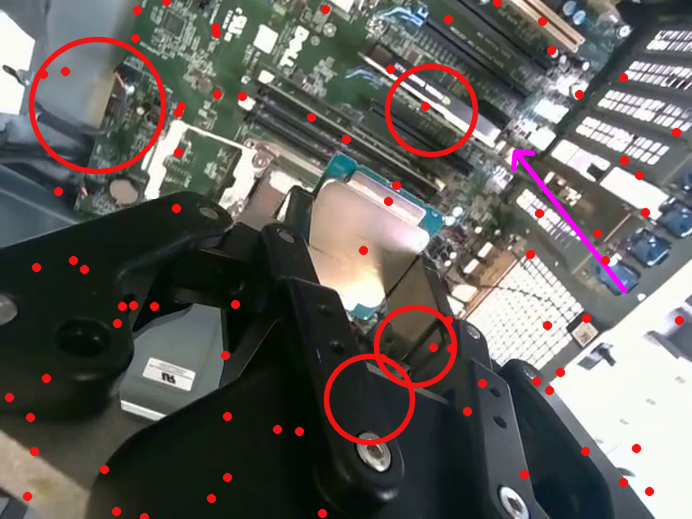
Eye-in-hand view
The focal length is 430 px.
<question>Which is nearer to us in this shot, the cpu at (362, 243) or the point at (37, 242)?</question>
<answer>The point at (37, 242)</answer>
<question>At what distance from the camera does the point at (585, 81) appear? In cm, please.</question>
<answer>About 29.4 cm</answer>
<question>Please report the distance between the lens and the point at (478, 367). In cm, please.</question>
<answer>About 9.6 cm</answer>
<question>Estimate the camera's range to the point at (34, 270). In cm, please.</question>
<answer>About 6.7 cm</answer>
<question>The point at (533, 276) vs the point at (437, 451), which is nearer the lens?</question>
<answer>The point at (437, 451)</answer>
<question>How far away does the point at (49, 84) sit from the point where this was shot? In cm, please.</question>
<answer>About 29.9 cm</answer>
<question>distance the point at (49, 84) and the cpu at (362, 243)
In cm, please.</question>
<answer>About 29.0 cm</answer>
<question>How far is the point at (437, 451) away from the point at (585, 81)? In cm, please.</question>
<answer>About 30.9 cm</answer>
